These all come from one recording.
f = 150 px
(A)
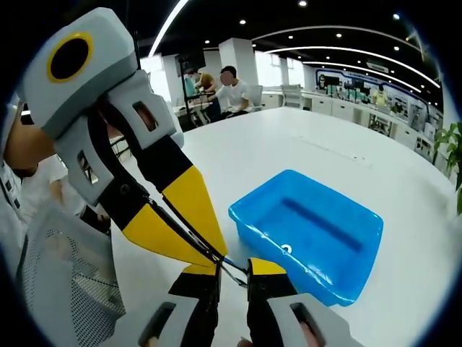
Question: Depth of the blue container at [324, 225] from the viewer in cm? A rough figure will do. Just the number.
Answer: 18

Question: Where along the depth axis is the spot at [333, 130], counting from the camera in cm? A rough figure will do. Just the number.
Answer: 52

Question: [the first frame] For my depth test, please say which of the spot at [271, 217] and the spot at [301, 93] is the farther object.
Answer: spot at [301, 93]

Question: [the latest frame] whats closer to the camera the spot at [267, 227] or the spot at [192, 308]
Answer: spot at [192, 308]

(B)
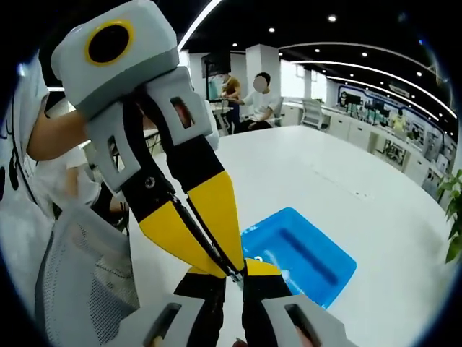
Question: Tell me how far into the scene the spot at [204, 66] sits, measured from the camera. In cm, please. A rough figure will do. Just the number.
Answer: 152

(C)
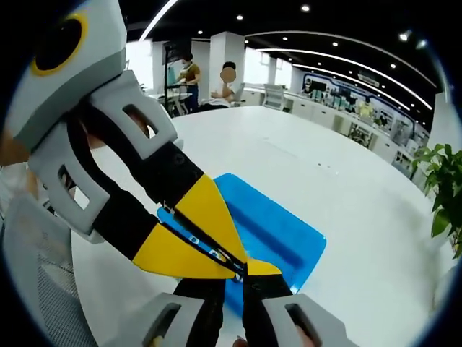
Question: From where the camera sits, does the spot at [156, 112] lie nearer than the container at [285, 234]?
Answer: Yes

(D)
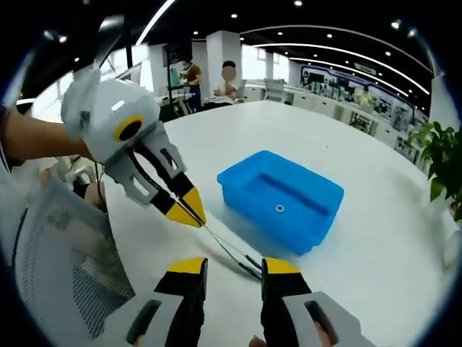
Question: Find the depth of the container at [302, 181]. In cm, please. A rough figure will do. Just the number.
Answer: 24

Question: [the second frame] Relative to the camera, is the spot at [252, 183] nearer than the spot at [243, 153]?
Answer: Yes

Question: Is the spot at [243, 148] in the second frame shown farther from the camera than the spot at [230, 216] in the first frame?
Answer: Yes

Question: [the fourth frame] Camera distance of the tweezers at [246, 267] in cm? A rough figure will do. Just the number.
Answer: 17

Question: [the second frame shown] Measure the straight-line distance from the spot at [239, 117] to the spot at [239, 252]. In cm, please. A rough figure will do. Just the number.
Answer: 257

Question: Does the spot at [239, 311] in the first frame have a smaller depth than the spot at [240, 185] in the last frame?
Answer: Yes

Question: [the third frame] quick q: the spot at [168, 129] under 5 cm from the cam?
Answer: No

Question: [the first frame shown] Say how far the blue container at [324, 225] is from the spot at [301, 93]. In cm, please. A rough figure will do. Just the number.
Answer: 277

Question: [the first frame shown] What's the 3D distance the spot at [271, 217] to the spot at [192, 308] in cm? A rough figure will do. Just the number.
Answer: 19

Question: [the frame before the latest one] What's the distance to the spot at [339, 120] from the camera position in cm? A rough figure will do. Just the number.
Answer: 205

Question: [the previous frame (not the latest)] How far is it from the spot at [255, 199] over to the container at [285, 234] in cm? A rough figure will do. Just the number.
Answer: 6

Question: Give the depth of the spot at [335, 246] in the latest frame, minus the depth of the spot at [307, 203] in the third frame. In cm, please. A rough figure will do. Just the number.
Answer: -8

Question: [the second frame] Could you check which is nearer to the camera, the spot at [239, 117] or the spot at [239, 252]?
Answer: spot at [239, 252]

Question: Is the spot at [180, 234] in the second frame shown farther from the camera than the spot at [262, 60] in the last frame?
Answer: No

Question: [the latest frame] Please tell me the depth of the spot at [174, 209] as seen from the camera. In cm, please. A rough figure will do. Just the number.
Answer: 16

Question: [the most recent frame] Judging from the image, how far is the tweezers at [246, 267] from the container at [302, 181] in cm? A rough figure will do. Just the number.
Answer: 17

